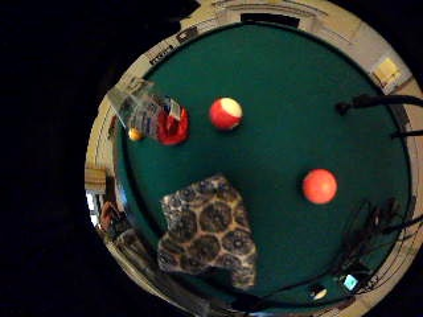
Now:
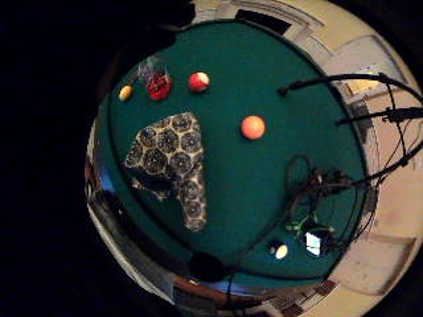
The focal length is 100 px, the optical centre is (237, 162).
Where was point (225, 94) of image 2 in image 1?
[271, 124]
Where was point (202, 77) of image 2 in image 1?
[230, 106]
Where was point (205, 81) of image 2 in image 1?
[235, 113]
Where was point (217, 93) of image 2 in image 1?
[259, 124]
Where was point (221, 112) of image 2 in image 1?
[271, 159]
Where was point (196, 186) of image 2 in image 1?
[246, 269]
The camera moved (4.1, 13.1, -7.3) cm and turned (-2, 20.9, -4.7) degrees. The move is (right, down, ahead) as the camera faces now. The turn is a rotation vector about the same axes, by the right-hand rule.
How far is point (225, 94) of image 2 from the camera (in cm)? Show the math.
Same point in image 1: (271, 124)
Lens distortion: too large to triangulate
Estimated depth ≈ 27.2 cm
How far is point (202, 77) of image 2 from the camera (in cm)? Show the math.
Same point in image 1: (230, 106)
Lens distortion: too large to triangulate
Estimated depth ≈ 20.4 cm
